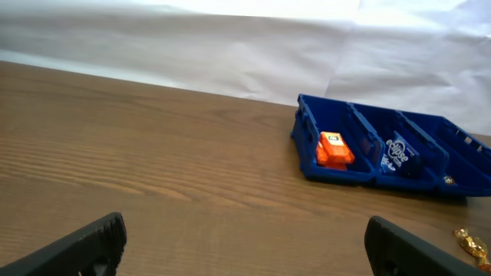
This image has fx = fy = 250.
Aligning with the gold candy at (x=474, y=246). Lateral correction? Vertical correction? Round it. Right: 29 centimeters; down: 19 centimeters.
How much more forward travel do the fingers need to be level with the gold candy at (x=474, y=246)? Round it. 17 centimeters.
